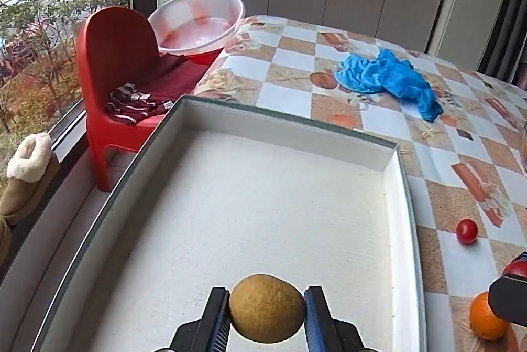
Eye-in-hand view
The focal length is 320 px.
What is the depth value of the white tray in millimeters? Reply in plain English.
Close to 220 mm.

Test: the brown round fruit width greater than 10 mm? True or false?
true

